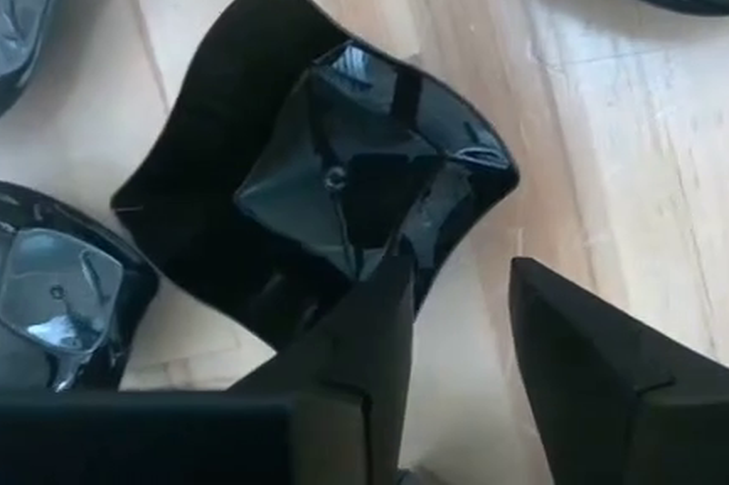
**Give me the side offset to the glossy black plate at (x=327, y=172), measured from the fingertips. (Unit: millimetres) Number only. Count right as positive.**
-33

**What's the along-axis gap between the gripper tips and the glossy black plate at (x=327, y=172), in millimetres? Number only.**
44

